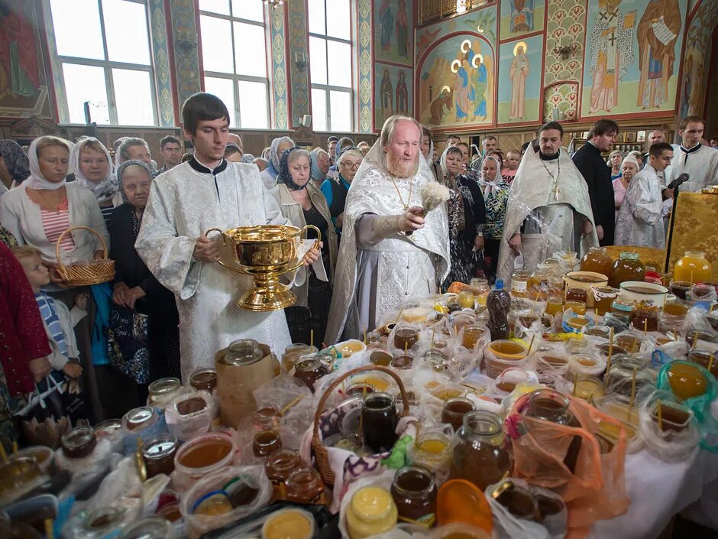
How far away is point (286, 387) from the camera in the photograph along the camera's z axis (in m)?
1.43

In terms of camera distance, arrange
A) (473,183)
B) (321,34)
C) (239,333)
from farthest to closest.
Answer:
(321,34) > (473,183) > (239,333)

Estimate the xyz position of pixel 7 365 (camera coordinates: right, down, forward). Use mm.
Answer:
(-1719, 467, 2111)

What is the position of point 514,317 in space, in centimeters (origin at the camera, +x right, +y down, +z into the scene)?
(71, 22, 198)

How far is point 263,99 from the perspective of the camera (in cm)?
1297

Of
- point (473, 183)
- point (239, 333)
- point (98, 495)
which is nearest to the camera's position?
point (98, 495)

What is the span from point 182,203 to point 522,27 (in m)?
13.6

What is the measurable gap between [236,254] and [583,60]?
507 inches

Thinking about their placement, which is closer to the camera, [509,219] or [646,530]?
[646,530]

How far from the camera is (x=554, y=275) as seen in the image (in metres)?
2.56

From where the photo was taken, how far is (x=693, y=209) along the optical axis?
3.05m

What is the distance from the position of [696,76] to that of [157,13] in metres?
13.1

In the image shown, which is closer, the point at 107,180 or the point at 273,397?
the point at 273,397

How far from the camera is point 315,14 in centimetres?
1362

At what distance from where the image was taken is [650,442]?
1.22 meters

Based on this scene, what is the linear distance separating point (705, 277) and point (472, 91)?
13441mm

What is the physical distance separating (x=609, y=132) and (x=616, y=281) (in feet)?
8.74

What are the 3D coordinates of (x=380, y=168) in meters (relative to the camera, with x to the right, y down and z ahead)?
(0.15, -0.72, 3.10)

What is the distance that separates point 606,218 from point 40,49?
36.7 ft

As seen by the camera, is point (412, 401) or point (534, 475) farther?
point (412, 401)

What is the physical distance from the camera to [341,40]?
14.4 metres

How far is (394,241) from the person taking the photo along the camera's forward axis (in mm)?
3055

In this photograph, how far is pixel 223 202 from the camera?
2283mm
